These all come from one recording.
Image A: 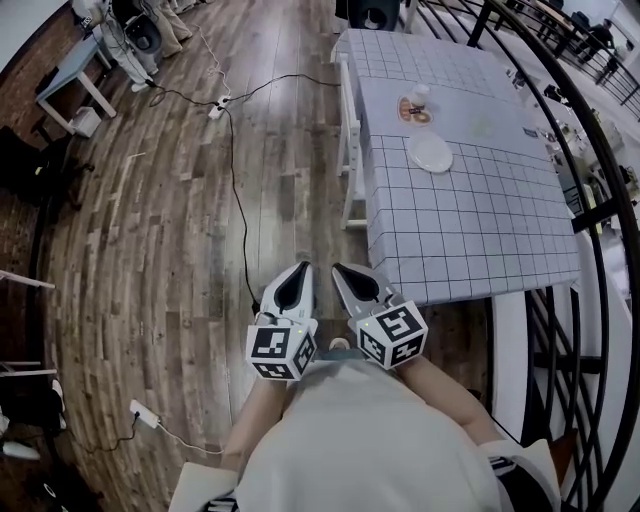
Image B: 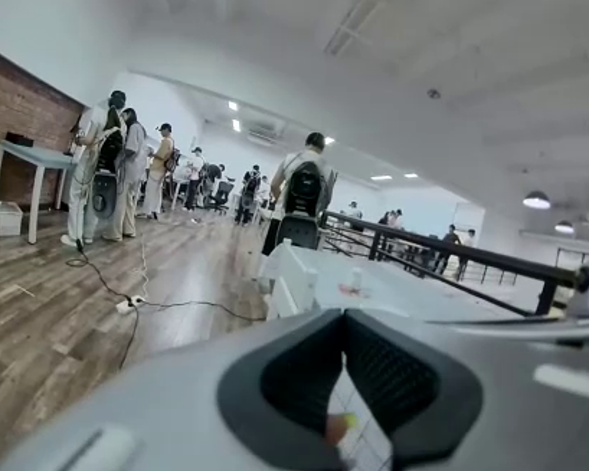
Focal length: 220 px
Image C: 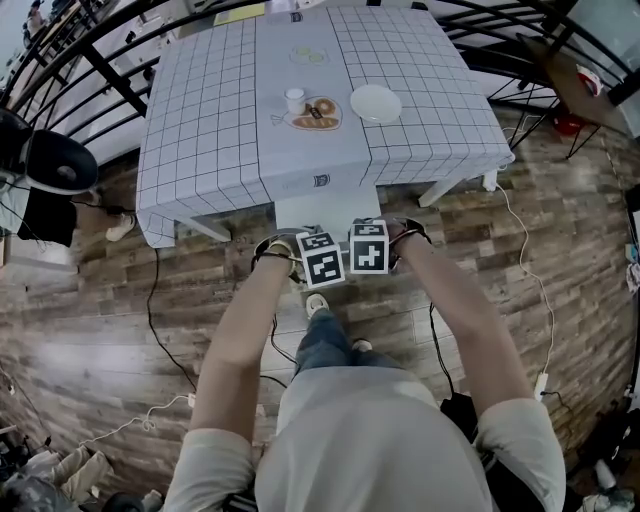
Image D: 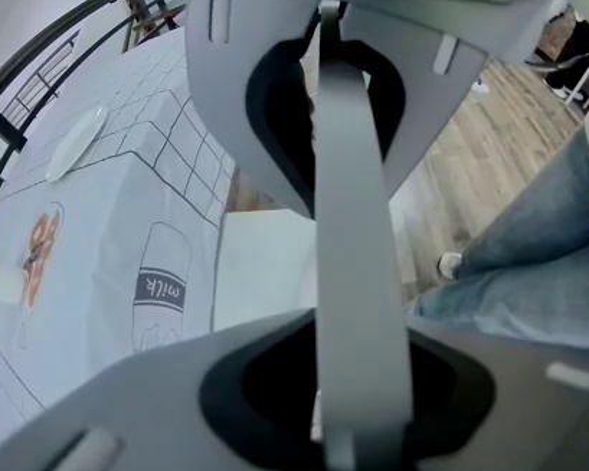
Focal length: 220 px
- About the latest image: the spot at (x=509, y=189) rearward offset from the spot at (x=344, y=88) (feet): 2
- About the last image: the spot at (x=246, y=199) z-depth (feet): 3
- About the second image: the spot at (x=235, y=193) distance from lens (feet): 18
